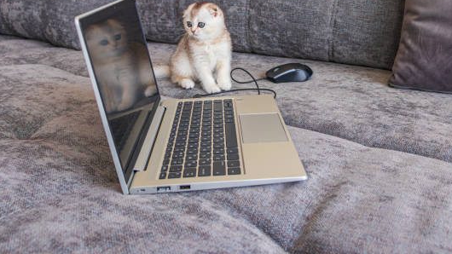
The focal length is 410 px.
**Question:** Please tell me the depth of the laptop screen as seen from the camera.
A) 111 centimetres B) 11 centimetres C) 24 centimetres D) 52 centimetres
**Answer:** D

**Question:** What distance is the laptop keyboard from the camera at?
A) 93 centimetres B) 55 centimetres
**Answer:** B

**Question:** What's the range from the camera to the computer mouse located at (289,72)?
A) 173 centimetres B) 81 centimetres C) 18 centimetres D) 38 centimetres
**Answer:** B

